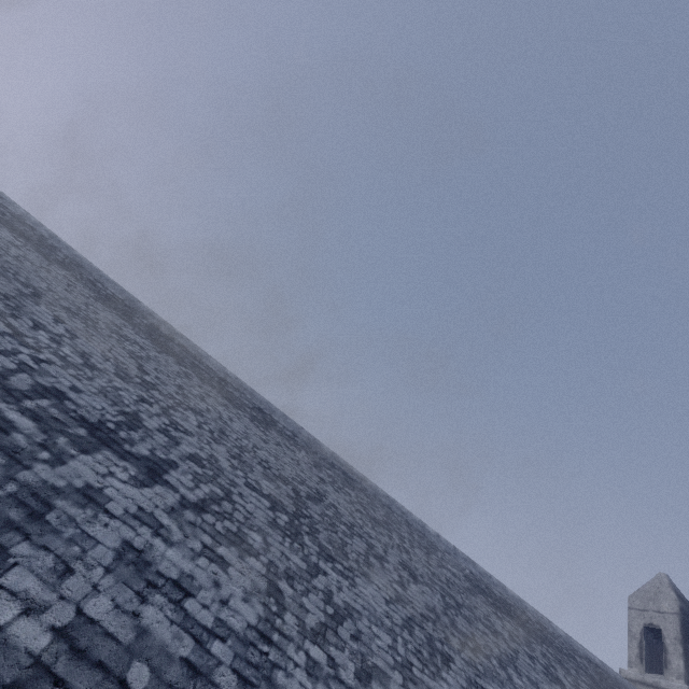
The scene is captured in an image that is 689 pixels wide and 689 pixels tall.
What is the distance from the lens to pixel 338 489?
8.96 meters

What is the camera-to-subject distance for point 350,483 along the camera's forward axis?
9719 mm

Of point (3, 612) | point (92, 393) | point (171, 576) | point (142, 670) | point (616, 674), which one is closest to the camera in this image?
point (3, 612)

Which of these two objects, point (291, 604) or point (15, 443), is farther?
point (291, 604)

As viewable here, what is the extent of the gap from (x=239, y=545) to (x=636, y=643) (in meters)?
14.8

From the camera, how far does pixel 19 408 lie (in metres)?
4.73

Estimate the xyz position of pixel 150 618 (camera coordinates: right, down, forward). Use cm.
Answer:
(-202, 285, 358)

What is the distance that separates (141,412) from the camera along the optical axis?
6387 millimetres

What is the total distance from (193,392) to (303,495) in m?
3.61

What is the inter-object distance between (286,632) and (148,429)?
3.90m

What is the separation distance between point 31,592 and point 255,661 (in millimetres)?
2396

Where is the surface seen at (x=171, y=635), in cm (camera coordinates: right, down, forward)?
(-179, 302, 358)

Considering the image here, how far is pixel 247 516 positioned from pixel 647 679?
14157 millimetres

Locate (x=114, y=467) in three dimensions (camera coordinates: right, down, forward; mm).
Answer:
(-3268, 1753, 4898)

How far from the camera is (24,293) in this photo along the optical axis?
733cm

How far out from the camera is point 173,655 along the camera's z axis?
136 inches

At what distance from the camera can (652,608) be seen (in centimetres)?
1180

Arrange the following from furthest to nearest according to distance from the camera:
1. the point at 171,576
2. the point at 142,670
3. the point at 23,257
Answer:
the point at 23,257
the point at 171,576
the point at 142,670

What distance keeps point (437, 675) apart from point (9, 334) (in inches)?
357

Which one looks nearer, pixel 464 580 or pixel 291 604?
pixel 291 604

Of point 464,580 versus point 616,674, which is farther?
point 616,674

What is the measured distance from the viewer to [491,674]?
252 inches

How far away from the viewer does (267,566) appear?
5.14 m
